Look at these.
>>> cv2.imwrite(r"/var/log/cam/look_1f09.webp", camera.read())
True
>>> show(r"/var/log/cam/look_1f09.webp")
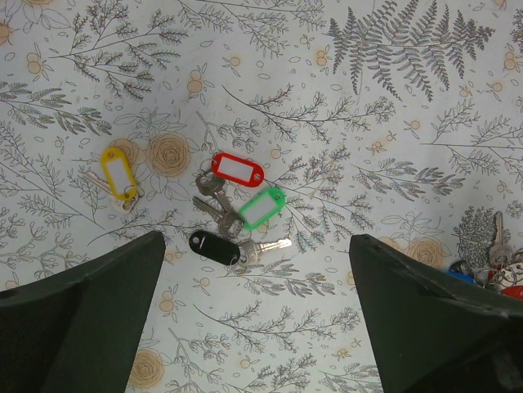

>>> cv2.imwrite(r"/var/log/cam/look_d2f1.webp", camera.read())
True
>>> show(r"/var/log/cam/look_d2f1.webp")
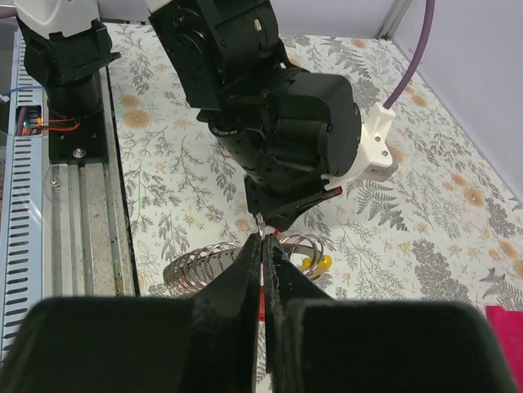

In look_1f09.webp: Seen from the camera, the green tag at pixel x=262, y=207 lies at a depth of 29.2 cm.
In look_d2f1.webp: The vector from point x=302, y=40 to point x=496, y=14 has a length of 39.5 cm.
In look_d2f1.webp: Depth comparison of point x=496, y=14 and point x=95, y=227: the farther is point x=496, y=14.
